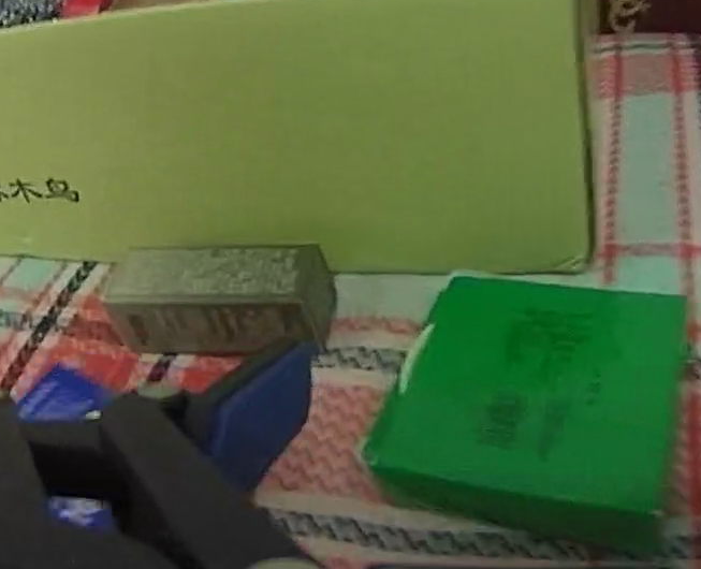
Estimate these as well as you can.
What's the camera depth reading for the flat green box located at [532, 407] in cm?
approximately 16.8cm
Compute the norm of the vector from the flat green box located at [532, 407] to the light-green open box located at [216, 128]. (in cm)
approximately 10.6cm
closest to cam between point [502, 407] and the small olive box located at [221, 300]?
point [502, 407]
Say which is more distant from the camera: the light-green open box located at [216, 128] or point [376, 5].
the light-green open box located at [216, 128]
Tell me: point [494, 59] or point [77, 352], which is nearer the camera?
point [494, 59]
